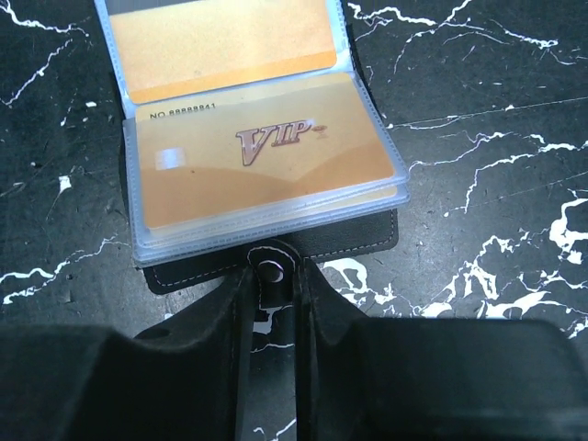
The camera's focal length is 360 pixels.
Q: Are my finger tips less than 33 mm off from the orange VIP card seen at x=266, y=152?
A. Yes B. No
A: B.
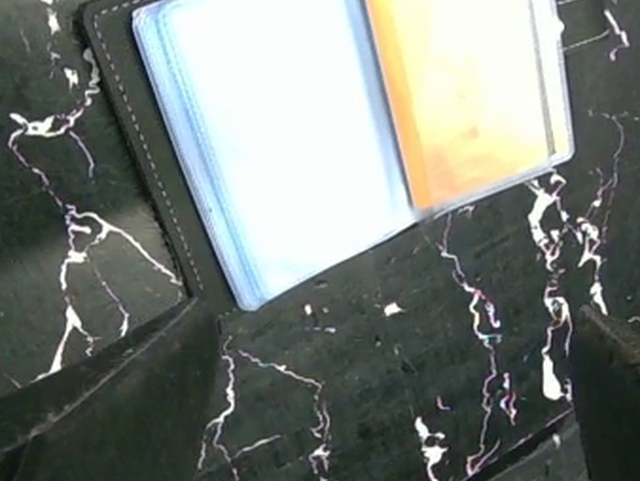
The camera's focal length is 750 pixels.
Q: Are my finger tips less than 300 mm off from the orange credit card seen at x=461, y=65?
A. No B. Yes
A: B.
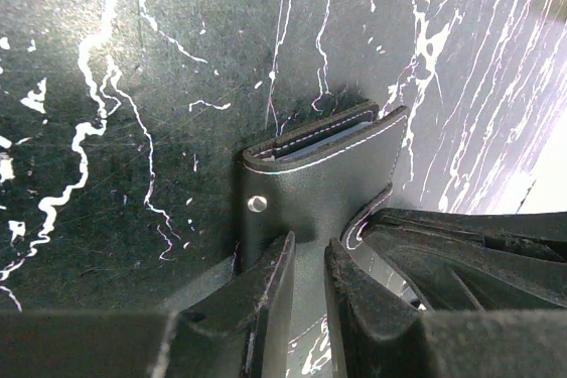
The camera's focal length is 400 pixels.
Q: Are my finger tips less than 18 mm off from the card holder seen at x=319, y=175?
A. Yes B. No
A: B.
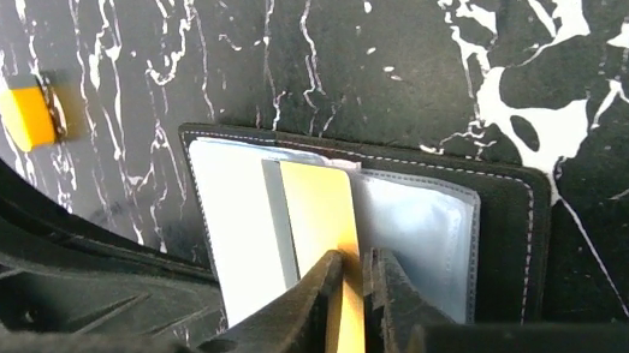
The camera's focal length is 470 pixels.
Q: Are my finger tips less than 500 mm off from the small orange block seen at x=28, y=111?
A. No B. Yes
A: B.
